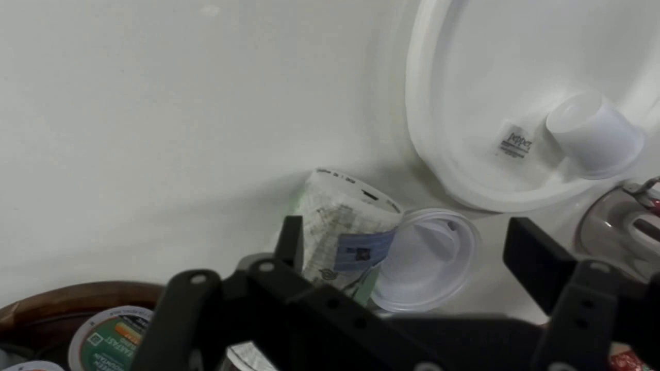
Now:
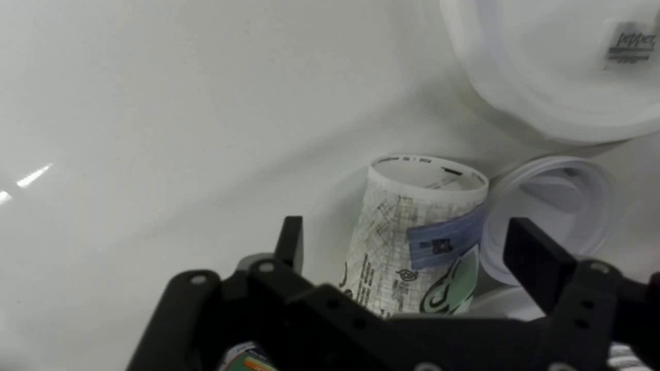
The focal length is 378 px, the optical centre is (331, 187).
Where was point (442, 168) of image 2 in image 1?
[362, 190]
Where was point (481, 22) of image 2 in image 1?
[430, 87]
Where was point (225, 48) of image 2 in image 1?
[218, 22]
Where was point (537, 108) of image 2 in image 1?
[447, 167]
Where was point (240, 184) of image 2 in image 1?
[181, 150]
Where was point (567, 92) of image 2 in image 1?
[468, 163]
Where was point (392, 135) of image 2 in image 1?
[333, 152]
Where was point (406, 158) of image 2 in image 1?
[336, 174]
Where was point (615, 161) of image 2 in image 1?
[483, 227]
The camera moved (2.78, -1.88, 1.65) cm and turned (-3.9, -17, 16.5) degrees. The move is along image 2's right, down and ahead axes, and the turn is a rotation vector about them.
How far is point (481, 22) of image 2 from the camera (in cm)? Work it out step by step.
Same point in image 1: (430, 87)
Lens distortion: small
Corrected for the turn = (430, 87) rotated by (3.9, 17, -16.5) degrees = (523, -1)
Disparity in x = 523 - 481 = 42 px
Pixels from centre = 523 - 331 = 192 px
Depth = (focal length * move right - pixels from centre * move ahead) / disparity = (378 * 2.78 - 192 * 1.65) / 42 = (1050.84 - 316.8) / 42 = 734.04 / 42 = 17.5 cm
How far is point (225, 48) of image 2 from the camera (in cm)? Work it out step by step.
Same point in image 1: (218, 22)
Lens distortion: small
Corrected for the turn = (218, 22) rotated by (3.9, 17, -16.5) degrees = (286, 24)
Disparity in x = 286 - 225 = 61 px
Pixels from centre = 286 - 331 = -45 px
Depth = (focal length * move right - pixels from centre * move ahead) / disparity = (378 * 2.78 - (-45) * 1.65) / 61 = (1050.84 - (-74.25)) / 61 = 1125.09 / 61 = 18.4 cm
